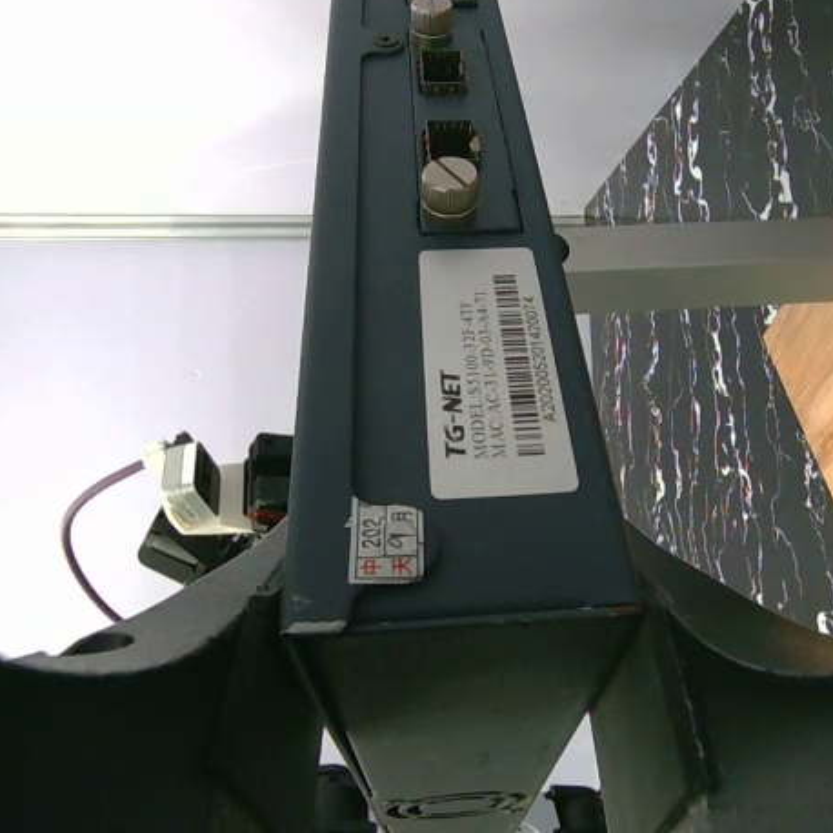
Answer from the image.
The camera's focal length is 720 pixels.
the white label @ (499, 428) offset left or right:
0.6 centimeters to the right
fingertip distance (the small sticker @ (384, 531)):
6.0 centimeters
